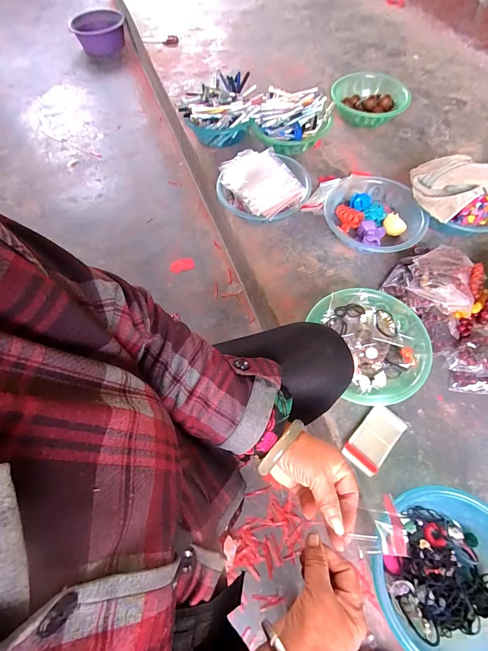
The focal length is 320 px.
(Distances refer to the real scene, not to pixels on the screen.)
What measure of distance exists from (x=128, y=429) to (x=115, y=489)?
38mm

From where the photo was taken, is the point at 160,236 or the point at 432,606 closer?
the point at 432,606

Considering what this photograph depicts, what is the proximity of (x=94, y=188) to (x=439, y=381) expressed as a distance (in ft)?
4.373

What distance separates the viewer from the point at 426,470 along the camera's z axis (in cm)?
56.8

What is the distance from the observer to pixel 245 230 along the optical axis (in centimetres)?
83.9

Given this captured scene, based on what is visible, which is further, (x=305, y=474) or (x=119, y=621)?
(x=305, y=474)

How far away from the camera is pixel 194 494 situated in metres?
0.298

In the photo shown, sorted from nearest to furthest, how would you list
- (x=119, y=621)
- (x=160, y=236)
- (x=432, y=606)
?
1. (x=119, y=621)
2. (x=432, y=606)
3. (x=160, y=236)

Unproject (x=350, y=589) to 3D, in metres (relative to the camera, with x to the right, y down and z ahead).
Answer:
(0.104, 0.255, 0.305)

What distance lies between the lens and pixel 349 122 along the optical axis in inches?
37.51

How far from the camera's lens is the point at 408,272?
2.331 feet

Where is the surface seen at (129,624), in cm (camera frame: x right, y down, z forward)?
(-6.2, 16.1, 17.0)

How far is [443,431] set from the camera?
597mm

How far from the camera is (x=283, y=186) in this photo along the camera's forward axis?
0.756 metres

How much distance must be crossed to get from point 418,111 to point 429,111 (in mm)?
42

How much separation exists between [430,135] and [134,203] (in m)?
1.016

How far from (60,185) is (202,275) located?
808mm

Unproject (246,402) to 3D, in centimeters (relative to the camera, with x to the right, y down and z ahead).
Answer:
(0.3, 8.5, 34.8)

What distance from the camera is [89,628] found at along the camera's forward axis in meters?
0.157

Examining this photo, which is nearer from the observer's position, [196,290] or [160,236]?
[196,290]

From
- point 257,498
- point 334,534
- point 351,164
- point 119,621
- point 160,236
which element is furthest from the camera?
point 160,236

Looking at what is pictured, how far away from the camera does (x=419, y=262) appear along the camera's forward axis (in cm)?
65.7

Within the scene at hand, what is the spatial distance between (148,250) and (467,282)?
3.022ft
